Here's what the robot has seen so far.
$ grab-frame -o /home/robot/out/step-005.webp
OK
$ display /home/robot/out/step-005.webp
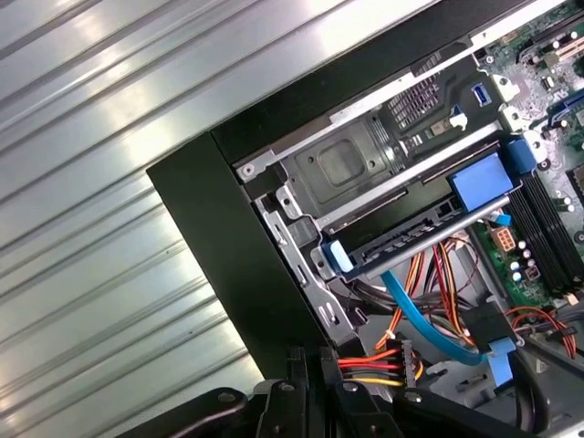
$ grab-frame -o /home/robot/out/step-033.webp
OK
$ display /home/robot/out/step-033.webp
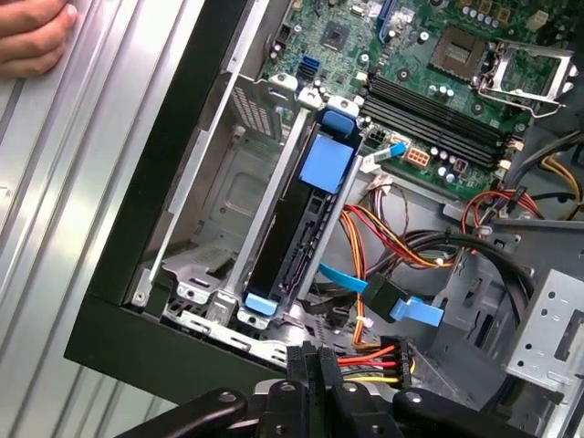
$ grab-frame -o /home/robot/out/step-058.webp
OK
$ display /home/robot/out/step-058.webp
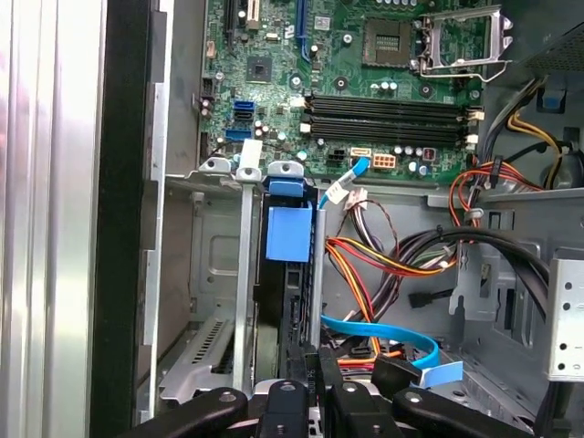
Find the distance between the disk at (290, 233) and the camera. 7.0 in
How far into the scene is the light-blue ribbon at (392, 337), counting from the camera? 8.3 in
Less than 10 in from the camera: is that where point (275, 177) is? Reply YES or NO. YES
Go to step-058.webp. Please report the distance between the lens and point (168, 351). 9.6 in
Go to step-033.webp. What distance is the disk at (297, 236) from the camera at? 7.8 in
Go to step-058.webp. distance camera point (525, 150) 12.8 in
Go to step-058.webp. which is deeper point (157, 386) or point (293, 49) Point (293, 49)
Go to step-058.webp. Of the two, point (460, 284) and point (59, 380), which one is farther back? Point (59, 380)
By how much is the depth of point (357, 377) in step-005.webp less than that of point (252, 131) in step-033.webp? 6.4 in
